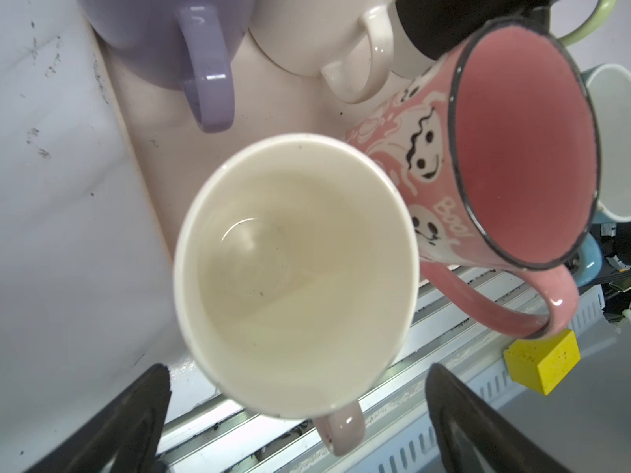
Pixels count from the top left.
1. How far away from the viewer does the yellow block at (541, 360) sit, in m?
Roughly 0.254 metres from the viewpoint.
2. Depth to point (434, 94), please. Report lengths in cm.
Depth: 9.2 centimetres.
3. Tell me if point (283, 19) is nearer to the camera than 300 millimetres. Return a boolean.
True
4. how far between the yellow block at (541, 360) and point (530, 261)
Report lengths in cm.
Approximately 21.2 centimetres.
